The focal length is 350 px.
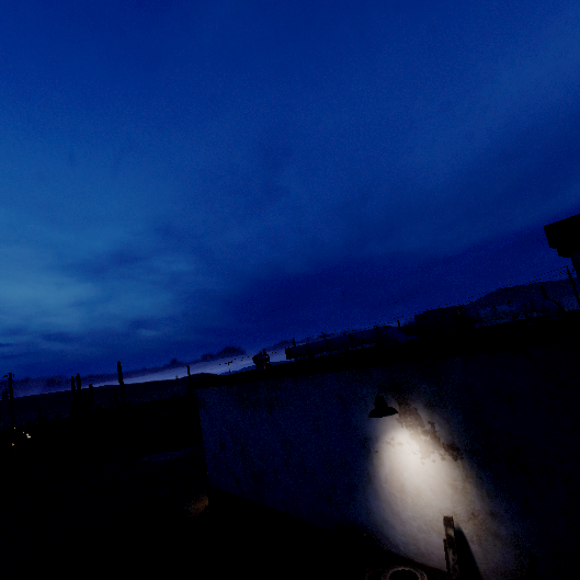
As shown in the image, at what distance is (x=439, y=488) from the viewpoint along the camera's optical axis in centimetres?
533

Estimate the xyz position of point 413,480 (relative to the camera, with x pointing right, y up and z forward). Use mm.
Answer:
(2001, -3102, 5651)

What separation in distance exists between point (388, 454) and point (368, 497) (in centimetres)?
105

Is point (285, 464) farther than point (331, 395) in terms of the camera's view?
Yes

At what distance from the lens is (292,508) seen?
802 cm

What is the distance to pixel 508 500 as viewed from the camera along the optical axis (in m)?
4.62

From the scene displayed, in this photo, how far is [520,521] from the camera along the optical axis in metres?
4.52

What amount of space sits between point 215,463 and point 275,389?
14.7ft

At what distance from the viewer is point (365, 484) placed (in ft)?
21.0

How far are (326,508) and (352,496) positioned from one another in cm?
92

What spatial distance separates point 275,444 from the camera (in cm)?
845

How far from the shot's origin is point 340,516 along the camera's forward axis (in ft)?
22.6

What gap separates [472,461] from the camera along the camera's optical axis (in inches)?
196

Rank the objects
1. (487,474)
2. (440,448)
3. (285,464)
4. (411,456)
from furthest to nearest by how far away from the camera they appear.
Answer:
(285,464), (411,456), (440,448), (487,474)

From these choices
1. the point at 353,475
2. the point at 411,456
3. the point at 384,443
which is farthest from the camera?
the point at 353,475

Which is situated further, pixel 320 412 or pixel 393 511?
pixel 320 412

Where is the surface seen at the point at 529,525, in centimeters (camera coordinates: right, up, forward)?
(302, -299, 445)

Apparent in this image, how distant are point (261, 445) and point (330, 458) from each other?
2504mm

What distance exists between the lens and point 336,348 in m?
11.0

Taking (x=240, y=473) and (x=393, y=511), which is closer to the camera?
(x=393, y=511)

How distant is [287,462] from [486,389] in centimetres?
505

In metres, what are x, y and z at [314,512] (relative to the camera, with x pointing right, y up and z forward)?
(0.52, -4.85, 7.46)

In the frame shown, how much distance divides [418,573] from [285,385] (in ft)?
13.5
